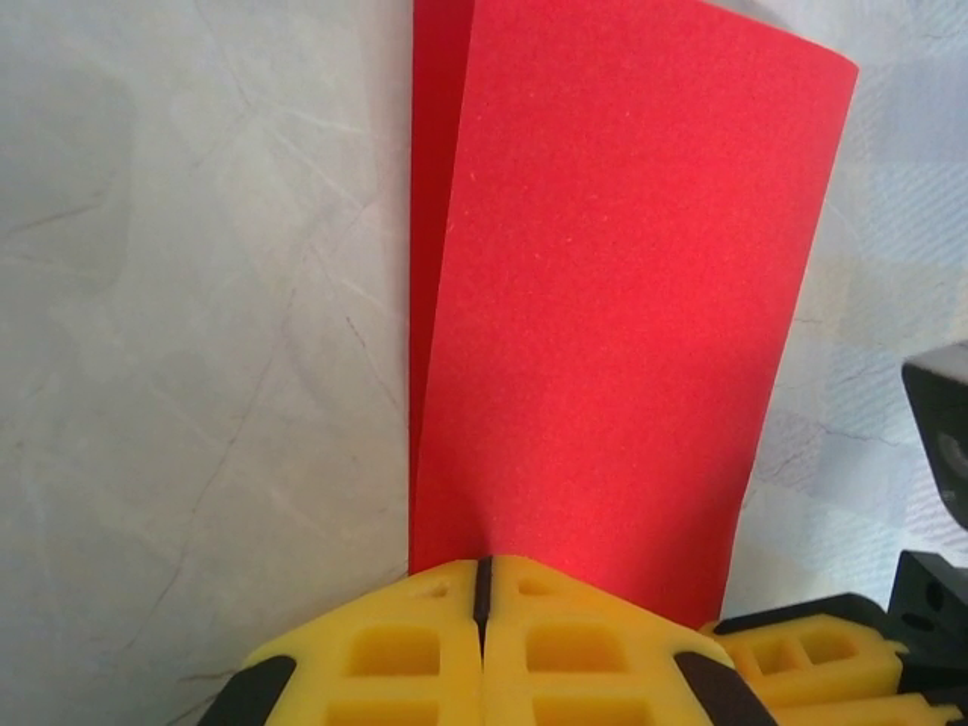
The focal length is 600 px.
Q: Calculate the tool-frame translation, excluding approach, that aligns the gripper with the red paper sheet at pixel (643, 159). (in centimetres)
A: Right: 2.5 cm / up: 6.1 cm.
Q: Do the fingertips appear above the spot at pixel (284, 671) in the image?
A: Yes.
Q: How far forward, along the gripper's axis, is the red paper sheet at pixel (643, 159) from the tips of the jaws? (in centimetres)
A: About 2.7 cm.
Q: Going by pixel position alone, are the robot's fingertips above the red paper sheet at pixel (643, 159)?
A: No.
